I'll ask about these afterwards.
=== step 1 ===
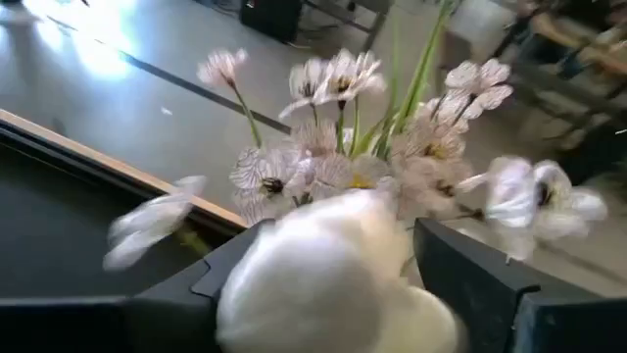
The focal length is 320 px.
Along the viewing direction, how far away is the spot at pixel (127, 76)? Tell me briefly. 185 cm or so.
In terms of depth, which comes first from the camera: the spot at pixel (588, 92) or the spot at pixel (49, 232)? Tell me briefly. The spot at pixel (49, 232), I think.
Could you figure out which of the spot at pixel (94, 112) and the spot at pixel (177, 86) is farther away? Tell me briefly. The spot at pixel (177, 86).
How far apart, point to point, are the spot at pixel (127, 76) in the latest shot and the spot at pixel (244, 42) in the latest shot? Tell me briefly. Approximately 99 cm.
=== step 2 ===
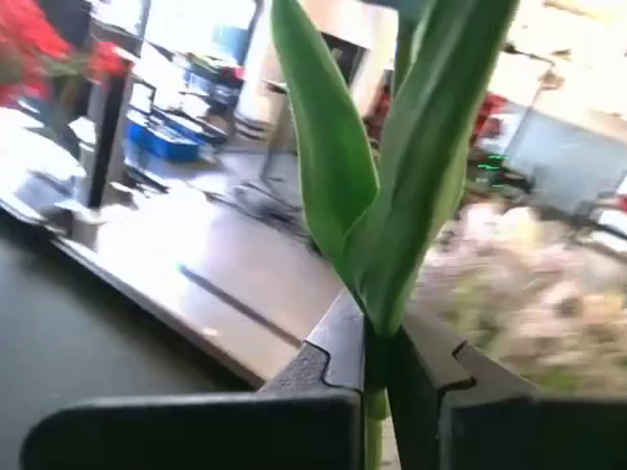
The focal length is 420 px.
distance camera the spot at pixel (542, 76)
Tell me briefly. The spot at pixel (542, 76) sits about 333 cm away.
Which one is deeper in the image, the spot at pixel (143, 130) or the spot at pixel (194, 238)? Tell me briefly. It would be the spot at pixel (143, 130).
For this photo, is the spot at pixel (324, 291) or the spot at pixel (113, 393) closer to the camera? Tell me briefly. The nearer one is the spot at pixel (113, 393).
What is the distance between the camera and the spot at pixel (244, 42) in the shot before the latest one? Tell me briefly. Estimated at 254 cm.
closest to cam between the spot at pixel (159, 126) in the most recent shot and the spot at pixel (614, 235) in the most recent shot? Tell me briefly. The spot at pixel (614, 235) in the most recent shot is closer.
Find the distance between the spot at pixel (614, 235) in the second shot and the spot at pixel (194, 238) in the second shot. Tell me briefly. roughly 325 cm
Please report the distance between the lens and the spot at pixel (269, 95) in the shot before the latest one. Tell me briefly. Looks like 217 cm.
